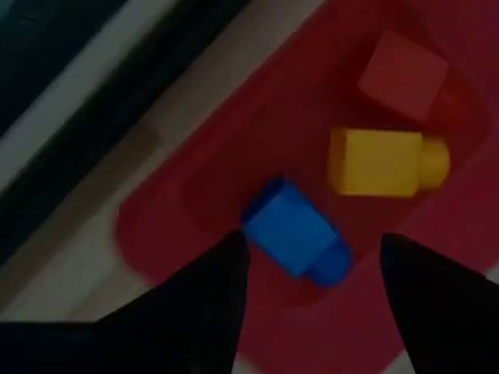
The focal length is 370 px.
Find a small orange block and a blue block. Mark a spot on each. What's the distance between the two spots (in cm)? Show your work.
Small orange block: at (402, 80), depth ≈ 17.0 cm
Blue block: at (287, 228), depth ≈ 17.5 cm
Difference across the image ≈ 8.6 cm
Depth difference = 17.5 - 17.0 = 0.5 cm
Straight-line distance = sqrt(difference across the image^2 + depth difference^2) = sqrt(8.6^2 + 0.5^2) = 8.6 cm
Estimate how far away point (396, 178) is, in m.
0.17
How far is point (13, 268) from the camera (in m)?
0.20
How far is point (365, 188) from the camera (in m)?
0.18
